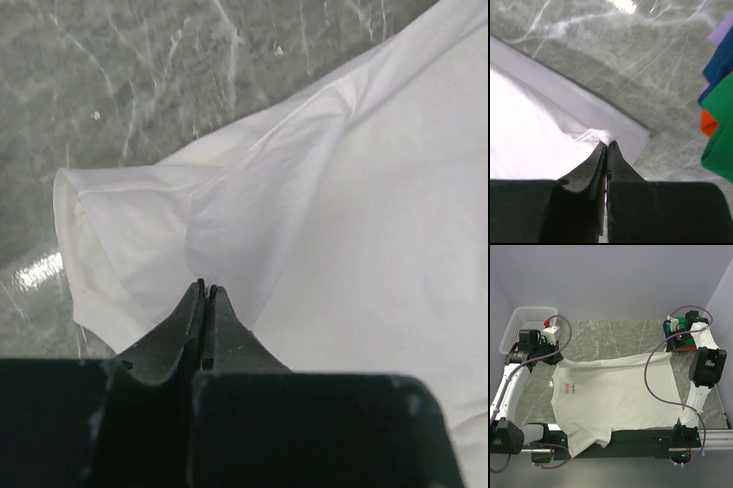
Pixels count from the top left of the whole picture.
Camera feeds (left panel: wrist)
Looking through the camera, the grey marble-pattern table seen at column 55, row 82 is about 32.9cm away.
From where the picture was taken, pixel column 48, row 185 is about 32.7cm away.
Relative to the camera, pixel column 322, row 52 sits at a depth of 38.0cm.
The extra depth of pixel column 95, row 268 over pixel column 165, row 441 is 27.6cm.
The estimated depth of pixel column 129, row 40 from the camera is 34.3cm.
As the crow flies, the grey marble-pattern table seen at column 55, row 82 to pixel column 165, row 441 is 35.2cm.
